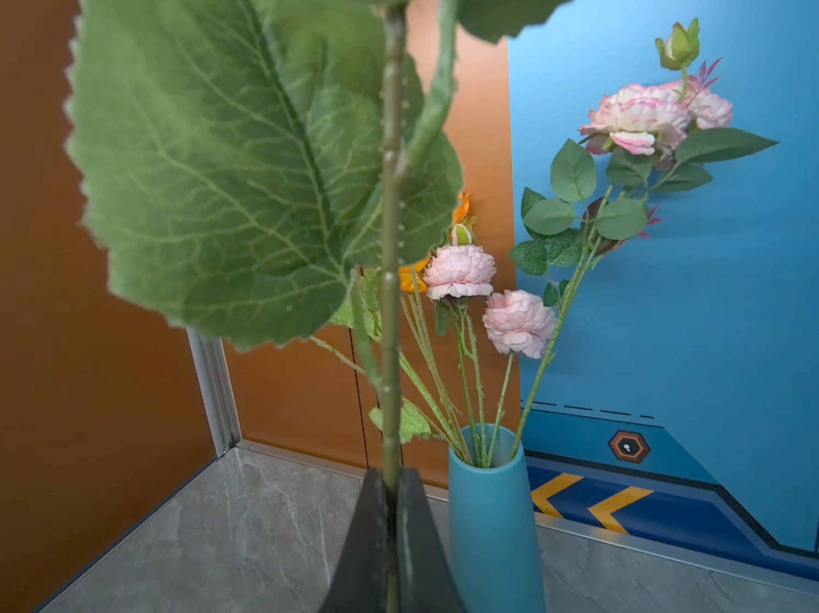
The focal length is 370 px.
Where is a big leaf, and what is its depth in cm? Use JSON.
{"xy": [226, 73], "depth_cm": 5.6}
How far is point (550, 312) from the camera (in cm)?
38.4
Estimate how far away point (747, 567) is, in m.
0.450
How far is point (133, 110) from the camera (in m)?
0.052
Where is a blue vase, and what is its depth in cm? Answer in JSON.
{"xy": [491, 507], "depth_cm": 33.7}
